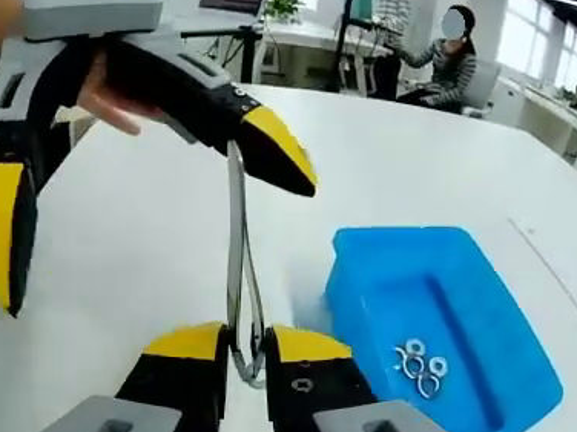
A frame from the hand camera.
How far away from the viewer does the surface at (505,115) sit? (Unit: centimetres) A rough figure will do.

244 centimetres

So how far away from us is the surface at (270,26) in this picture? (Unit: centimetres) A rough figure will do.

213 centimetres

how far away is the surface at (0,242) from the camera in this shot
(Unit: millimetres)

65 millimetres

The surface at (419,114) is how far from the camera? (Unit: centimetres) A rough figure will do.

69 centimetres

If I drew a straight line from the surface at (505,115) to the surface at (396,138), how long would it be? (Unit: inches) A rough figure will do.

109 inches

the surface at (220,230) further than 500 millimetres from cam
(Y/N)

N

